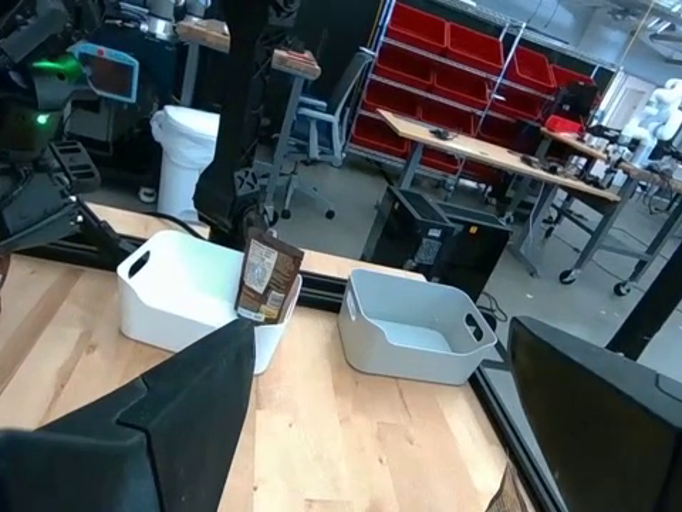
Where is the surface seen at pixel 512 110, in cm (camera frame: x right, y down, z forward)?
(160.6, -136.7, 433.5)

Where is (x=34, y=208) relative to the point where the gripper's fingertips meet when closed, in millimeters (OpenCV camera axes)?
(-264, -59, 267)

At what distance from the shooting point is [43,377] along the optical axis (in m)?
0.438

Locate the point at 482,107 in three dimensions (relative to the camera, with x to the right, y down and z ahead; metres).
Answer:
(1.296, -1.363, 4.239)

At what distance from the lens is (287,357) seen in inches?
22.70

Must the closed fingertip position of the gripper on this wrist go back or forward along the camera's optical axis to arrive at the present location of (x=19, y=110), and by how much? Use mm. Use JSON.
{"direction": "forward", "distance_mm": 216}

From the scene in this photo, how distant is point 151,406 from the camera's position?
64 millimetres

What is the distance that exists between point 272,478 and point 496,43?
4.610m

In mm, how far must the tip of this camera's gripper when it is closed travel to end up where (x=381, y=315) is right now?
613

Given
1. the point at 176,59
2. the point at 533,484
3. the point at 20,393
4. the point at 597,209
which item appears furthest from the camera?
the point at 597,209

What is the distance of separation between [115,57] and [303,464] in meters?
2.353

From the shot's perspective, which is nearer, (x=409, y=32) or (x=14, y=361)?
(x=14, y=361)

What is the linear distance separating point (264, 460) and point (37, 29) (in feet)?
1.291

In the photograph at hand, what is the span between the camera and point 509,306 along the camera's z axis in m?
3.012

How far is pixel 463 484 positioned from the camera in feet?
1.599

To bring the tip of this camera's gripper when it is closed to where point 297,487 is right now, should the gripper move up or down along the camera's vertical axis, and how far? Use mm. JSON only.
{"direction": "down", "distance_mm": 196}

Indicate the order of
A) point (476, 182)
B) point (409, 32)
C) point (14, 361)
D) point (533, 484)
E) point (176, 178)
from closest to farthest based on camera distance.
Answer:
point (14, 361), point (533, 484), point (176, 178), point (409, 32), point (476, 182)

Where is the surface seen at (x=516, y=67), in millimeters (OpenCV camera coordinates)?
(1611, -1730, 4240)

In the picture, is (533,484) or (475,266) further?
(475,266)

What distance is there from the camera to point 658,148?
3513 millimetres

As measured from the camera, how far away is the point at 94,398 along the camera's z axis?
0.435 m

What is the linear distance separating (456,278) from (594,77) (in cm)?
347.9

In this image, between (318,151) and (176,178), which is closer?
(176,178)

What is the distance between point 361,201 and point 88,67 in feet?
7.596

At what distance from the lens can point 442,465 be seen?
1.644 feet

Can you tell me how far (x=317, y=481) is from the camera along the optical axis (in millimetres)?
435

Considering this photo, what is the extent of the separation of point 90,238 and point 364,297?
38.7 cm
